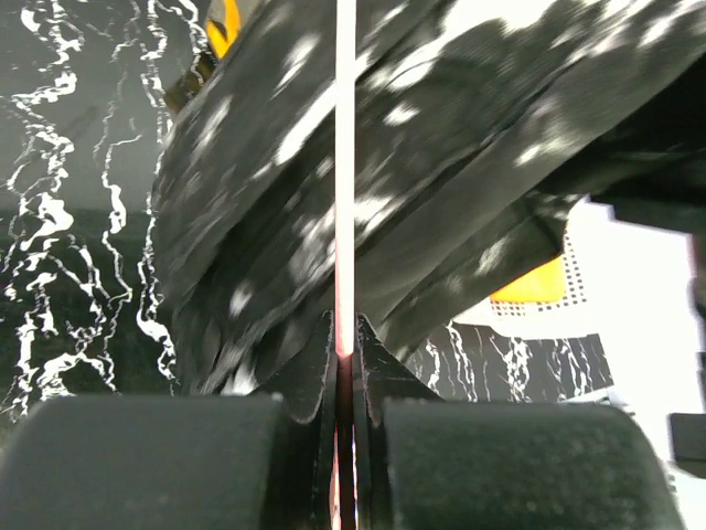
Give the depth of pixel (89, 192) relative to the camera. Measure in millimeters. roughly 425 mm
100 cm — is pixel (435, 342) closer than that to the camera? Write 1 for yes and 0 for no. 1
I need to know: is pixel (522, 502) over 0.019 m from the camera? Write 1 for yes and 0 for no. 1
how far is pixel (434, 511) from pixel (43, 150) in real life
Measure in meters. roughly 0.510 m
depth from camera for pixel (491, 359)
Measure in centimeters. roughly 65.2 cm
